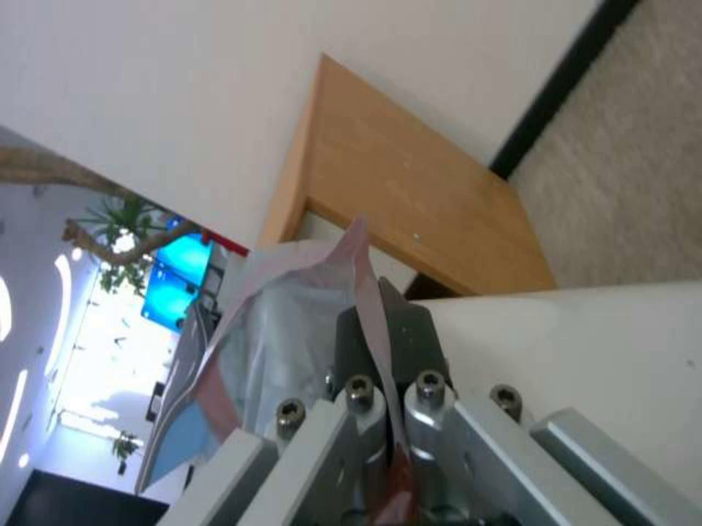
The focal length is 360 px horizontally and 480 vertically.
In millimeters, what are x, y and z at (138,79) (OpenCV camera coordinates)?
(-421, -277, 694)

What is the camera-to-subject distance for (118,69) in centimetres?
68.4

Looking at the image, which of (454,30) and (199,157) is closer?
(454,30)

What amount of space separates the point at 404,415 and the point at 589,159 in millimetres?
619

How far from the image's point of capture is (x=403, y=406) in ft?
0.325

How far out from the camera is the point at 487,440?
7.1 centimetres

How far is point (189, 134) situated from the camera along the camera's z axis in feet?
2.497

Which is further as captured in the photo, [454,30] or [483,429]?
[454,30]

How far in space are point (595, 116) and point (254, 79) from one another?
603mm

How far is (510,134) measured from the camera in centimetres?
74.9

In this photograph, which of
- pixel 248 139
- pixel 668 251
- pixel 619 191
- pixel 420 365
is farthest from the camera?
pixel 248 139

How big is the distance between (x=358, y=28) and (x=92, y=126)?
1.910ft

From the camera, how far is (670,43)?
0.507 meters

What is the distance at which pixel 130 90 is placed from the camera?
708mm

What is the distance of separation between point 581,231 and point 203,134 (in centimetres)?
72.3

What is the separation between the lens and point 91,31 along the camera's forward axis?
0.644 meters

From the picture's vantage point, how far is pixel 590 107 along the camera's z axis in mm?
595

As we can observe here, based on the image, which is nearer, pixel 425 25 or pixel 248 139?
pixel 425 25

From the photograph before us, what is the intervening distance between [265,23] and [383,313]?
63.8 centimetres

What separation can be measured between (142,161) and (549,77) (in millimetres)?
850

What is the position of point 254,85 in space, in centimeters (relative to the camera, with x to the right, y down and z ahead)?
(-19.5, -26.8, 69.8)

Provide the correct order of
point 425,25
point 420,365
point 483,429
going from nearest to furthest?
point 483,429
point 420,365
point 425,25

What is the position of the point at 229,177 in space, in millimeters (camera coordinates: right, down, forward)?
(-284, -155, 822)
